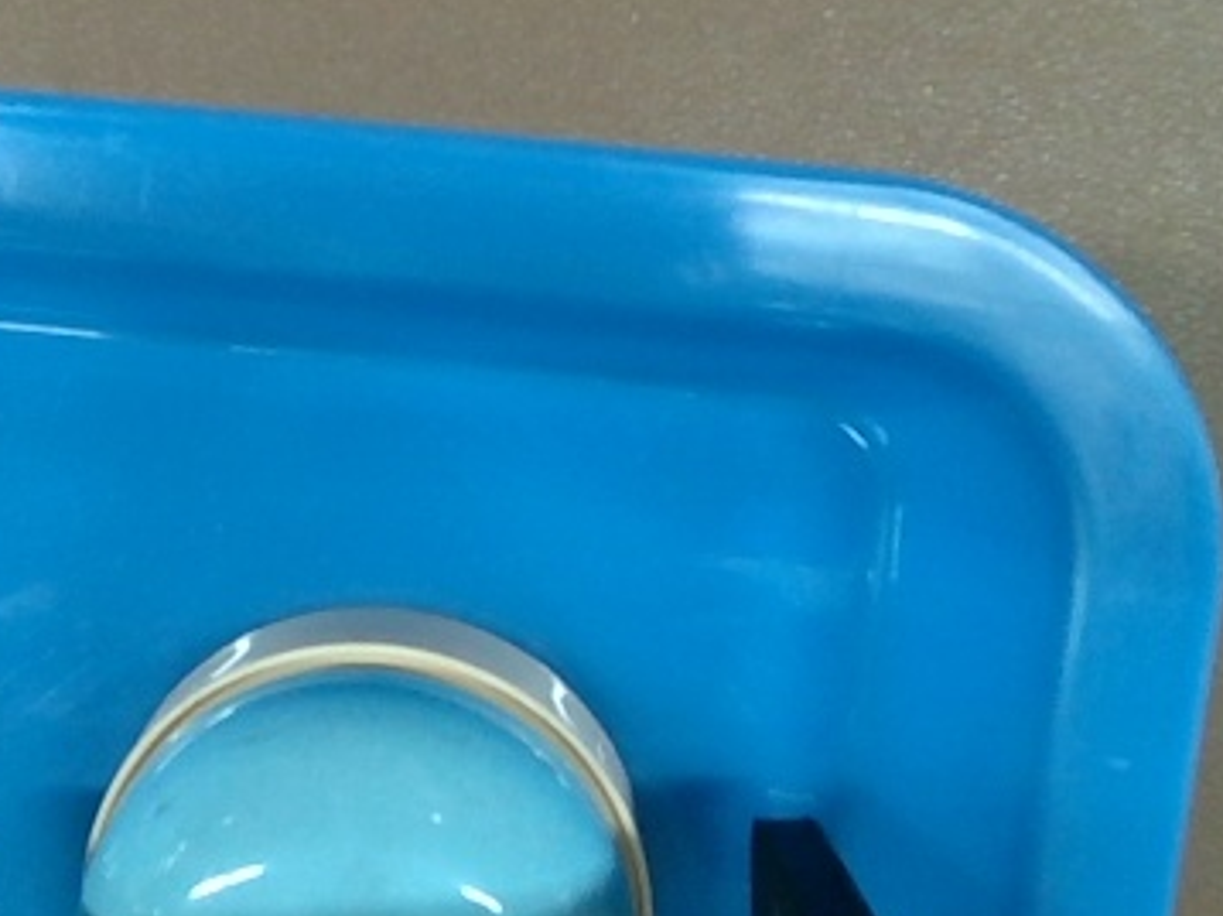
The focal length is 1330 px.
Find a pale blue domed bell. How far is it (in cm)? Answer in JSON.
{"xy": [367, 904], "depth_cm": 12.2}
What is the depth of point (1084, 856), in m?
0.124
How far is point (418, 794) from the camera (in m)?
0.127
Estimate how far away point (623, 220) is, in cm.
11.9
